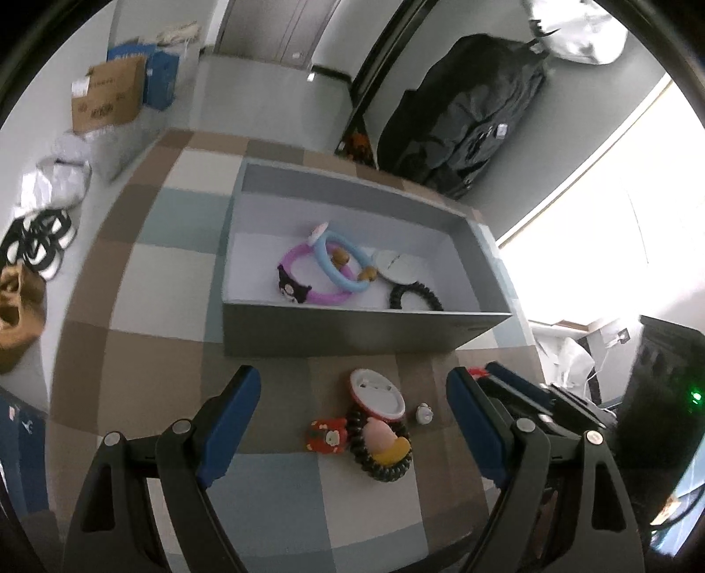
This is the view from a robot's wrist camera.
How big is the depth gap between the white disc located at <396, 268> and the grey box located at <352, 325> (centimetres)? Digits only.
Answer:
9.3
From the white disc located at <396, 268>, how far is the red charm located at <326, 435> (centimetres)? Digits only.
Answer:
14.3
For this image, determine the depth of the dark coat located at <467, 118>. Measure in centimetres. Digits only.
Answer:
36.9
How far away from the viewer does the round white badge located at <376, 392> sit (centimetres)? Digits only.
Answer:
15.2
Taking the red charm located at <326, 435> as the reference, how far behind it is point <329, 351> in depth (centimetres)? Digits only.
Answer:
3.2
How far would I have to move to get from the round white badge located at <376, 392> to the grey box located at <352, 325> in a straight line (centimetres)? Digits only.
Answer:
5.1
